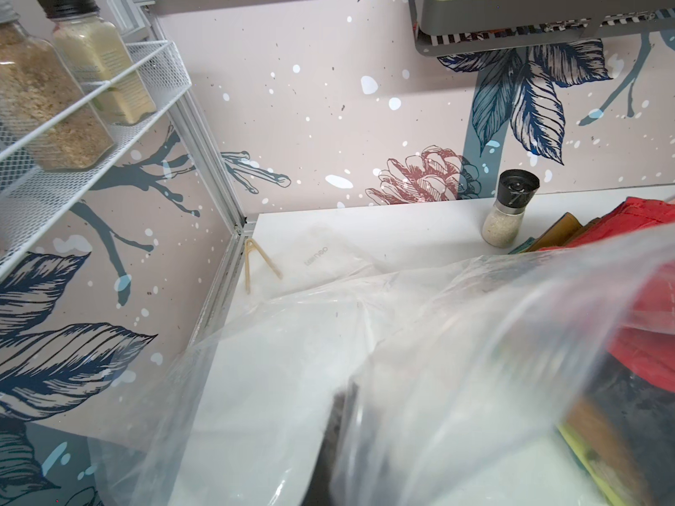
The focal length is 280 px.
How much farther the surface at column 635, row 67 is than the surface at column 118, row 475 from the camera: 9.4 centimetres.
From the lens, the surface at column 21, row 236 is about 21.3 centimetres away.
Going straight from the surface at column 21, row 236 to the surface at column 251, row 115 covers 44.1 centimetres.
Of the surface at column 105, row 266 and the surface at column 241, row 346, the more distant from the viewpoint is the surface at column 241, row 346.
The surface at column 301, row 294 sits 53.6 centimetres from the camera.
